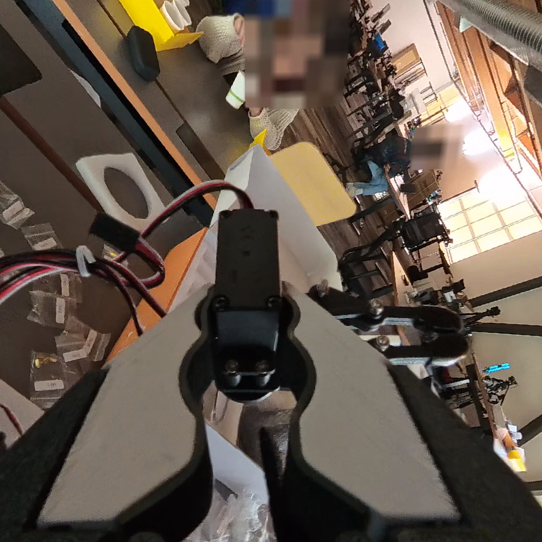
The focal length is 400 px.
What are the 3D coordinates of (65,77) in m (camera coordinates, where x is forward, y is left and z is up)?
(0.639, 0.314, 0.284)

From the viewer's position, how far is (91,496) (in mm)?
60

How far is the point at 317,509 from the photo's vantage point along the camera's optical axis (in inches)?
2.57

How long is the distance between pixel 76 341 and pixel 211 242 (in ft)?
0.901

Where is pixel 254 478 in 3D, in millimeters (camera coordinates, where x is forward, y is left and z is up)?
(519, 25, -291)

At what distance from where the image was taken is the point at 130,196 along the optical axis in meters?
0.648

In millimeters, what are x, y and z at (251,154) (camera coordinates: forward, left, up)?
(798, 42, 211)

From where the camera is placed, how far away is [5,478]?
0.205 feet

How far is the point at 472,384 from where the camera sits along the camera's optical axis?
187.99 inches

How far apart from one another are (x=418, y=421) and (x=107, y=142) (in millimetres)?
689

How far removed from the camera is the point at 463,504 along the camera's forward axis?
0.061 meters

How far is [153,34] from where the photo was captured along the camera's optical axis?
143.5cm

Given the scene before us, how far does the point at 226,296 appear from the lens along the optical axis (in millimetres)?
117

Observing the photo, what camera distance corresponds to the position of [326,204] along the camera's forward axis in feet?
4.774
